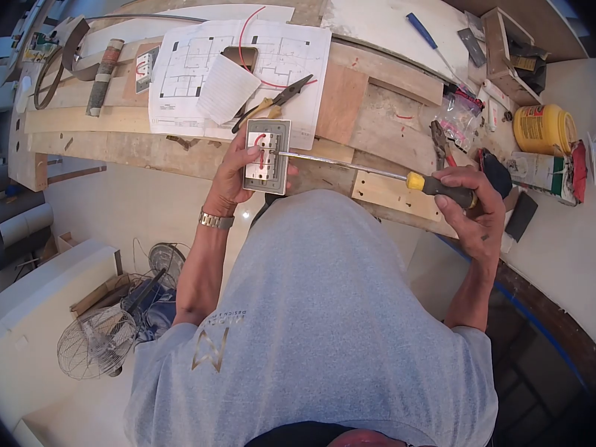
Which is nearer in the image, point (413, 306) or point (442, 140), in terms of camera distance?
point (413, 306)

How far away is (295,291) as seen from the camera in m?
0.233

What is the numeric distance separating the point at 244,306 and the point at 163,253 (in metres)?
1.797

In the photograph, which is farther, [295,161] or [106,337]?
[106,337]

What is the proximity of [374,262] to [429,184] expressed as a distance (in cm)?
12.2

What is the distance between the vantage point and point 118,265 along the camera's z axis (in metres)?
1.771

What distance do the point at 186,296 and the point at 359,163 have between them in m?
0.468

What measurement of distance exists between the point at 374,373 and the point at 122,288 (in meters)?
2.474

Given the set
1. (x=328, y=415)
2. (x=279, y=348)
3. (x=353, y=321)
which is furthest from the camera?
(x=353, y=321)

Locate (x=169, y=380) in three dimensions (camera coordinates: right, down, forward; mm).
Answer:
(-137, 170, 174)

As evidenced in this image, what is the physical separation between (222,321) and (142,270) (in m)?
2.015

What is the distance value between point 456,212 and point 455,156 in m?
0.317

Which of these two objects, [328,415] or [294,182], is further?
[294,182]

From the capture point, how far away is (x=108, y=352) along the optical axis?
68.6cm

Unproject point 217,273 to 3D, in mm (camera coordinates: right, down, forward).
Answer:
(-155, 96, 414)

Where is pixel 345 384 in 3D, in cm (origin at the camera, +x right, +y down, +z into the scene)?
(4.1, 13.5, 15.4)

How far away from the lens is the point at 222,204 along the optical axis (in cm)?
38.2

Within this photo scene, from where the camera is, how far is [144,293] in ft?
4.470

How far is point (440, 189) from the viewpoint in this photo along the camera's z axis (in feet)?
0.803

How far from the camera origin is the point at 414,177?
25.6cm

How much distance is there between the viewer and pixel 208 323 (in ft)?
0.747

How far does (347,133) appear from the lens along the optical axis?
434mm

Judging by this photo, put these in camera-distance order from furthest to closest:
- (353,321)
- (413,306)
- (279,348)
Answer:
1. (413,306)
2. (353,321)
3. (279,348)
